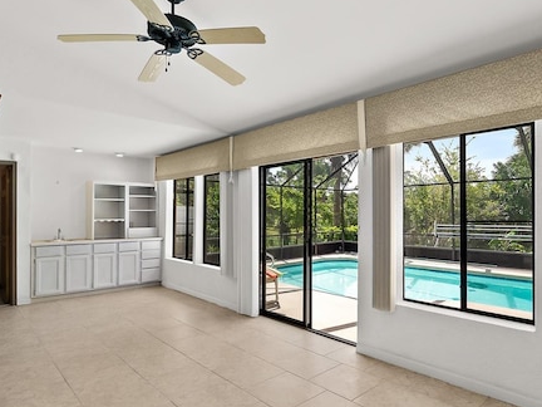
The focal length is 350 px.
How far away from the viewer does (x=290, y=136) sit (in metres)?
4.26

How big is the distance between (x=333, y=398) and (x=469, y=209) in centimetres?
198

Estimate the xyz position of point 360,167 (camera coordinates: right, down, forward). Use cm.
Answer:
(92, -36, 350)

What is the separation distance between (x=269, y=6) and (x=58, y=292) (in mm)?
5765

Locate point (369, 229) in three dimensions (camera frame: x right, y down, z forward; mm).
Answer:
(1006, 263, 3442)

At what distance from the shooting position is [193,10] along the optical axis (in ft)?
9.45

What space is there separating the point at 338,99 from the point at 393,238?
62.6 inches

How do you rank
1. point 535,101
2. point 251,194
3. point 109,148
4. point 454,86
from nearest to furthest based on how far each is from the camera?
1. point 535,101
2. point 454,86
3. point 251,194
4. point 109,148

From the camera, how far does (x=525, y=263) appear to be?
14.4 feet

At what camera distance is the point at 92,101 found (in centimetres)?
456

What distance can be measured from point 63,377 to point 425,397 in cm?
311

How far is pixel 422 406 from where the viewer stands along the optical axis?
2420 millimetres

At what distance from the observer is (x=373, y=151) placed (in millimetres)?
3386

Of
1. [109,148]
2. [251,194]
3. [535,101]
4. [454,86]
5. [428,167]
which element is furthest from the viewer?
[109,148]

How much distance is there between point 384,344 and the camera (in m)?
3.25

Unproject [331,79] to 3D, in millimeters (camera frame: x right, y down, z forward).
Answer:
(600, -1175, 3387)

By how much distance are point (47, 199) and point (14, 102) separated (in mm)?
2751

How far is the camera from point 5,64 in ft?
13.5

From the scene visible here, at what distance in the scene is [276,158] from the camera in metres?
4.49

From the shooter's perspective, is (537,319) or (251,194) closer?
(537,319)

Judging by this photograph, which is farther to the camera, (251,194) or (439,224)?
(251,194)

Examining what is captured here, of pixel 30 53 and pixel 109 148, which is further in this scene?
pixel 109 148

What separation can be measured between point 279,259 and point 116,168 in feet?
13.7
